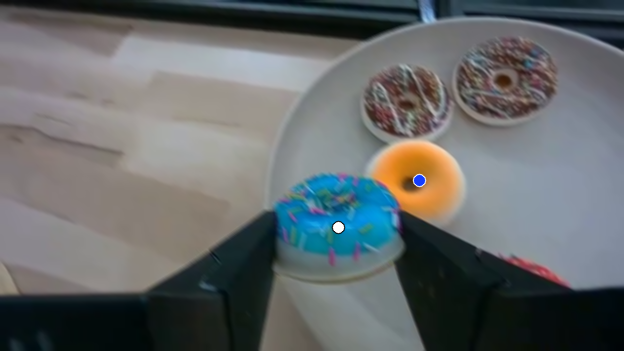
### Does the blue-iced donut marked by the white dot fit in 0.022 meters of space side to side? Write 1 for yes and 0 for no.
0

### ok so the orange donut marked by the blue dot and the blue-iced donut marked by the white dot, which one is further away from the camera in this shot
the orange donut

